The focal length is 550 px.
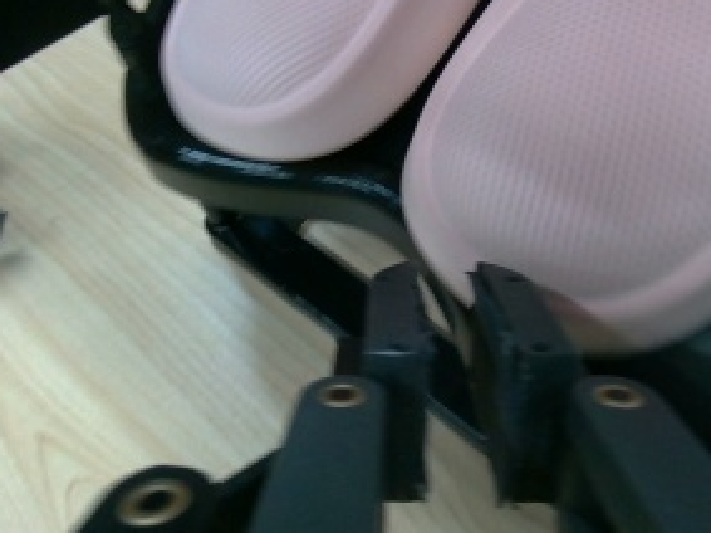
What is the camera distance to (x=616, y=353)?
11.5 cm

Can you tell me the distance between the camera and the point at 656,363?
0.113 meters

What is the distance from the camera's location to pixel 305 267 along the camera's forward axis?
27.2 cm

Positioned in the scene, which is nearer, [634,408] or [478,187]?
[634,408]

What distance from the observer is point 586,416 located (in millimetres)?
65

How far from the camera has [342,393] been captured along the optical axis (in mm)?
74

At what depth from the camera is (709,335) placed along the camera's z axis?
0.121 m

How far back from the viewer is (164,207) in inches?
12.75

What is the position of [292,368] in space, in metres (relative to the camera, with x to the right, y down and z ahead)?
(-0.028, 0.047, 0.254)

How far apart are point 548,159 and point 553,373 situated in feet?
0.222

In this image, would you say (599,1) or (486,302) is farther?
(599,1)

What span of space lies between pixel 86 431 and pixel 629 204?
9.51 inches

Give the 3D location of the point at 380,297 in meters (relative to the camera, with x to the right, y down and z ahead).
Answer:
(0.005, 0.006, 0.101)

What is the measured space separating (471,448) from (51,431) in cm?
18.7

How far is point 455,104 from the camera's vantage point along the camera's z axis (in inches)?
5.55

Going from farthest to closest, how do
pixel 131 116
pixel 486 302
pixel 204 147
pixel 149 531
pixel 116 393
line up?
pixel 116 393 > pixel 131 116 > pixel 204 147 > pixel 486 302 > pixel 149 531

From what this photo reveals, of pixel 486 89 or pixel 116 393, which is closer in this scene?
pixel 486 89

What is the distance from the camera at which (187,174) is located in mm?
184

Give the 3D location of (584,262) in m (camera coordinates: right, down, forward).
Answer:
(0.054, -0.001, 0.125)

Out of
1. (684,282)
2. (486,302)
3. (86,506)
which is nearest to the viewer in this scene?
(486,302)

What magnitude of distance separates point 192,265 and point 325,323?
0.287 ft

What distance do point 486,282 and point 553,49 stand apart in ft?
0.208

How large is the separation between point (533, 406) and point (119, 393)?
0.231 metres
